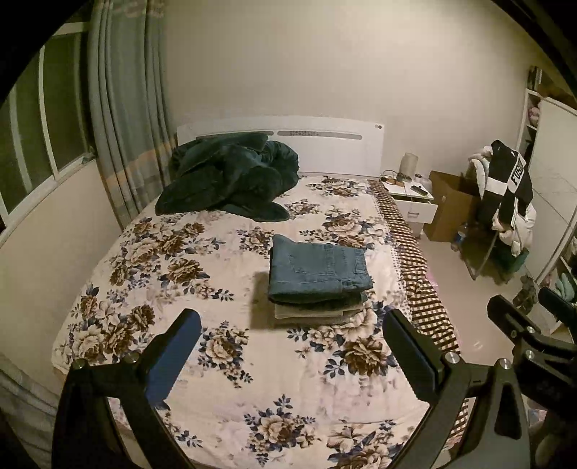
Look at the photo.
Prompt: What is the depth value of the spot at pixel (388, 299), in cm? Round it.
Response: 85 centimeters.

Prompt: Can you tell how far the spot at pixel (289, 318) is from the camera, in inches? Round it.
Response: 31 inches.

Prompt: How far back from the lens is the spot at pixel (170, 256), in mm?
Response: 1059 millimeters.

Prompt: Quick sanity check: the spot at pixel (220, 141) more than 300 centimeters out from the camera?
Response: Nope.

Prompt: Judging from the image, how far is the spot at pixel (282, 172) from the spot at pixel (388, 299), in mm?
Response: 1220 millimeters.

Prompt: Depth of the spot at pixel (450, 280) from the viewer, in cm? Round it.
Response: 160 centimeters.

